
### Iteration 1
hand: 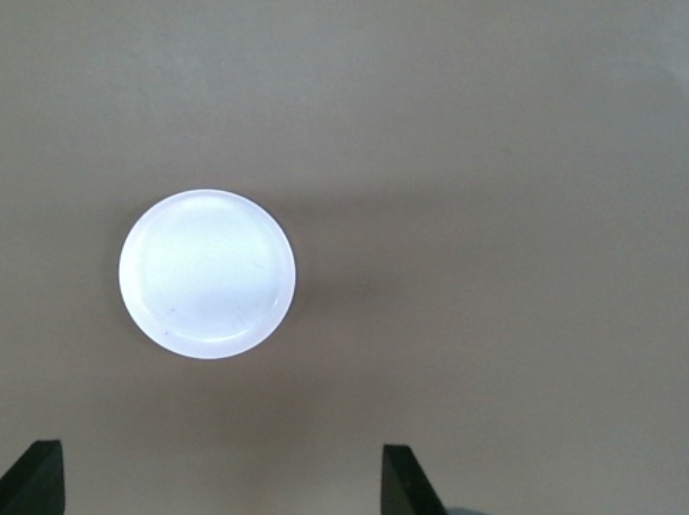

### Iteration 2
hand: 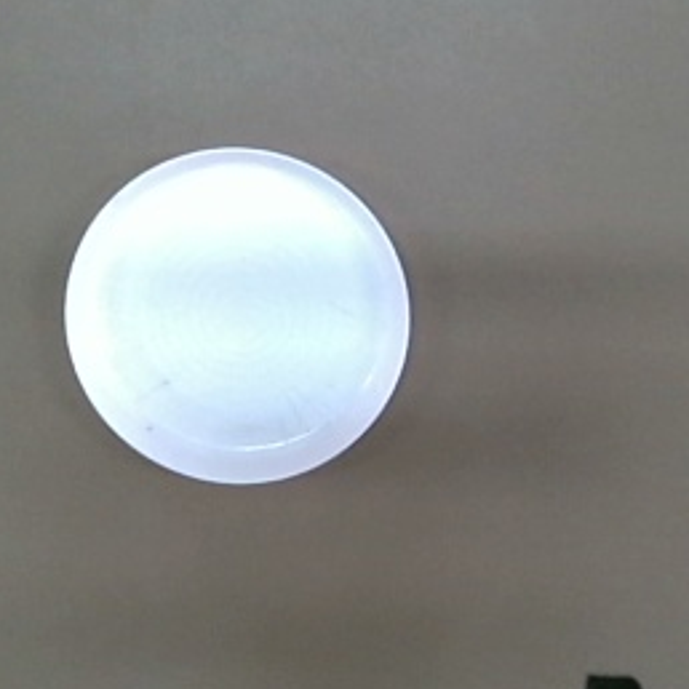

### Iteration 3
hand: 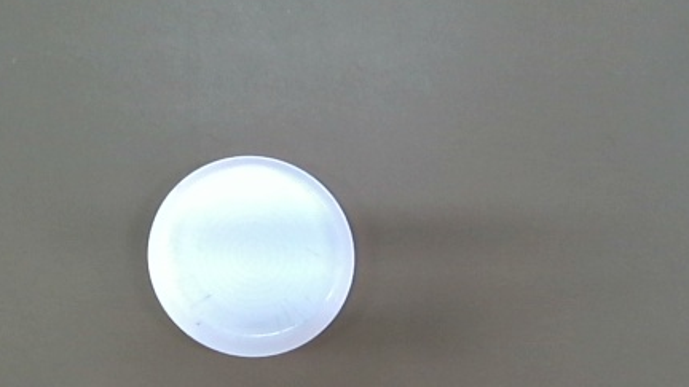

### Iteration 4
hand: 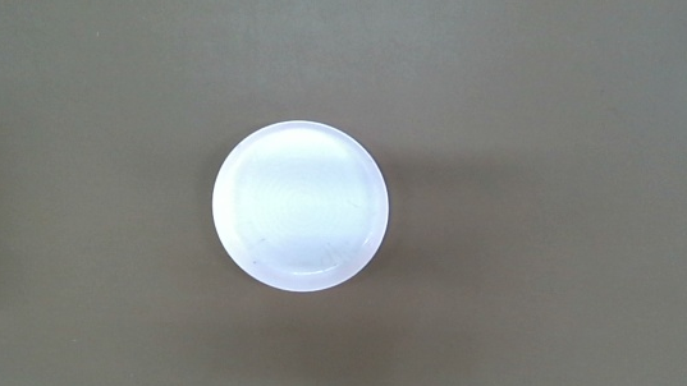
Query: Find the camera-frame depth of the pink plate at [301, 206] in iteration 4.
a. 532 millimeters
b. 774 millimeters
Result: a.
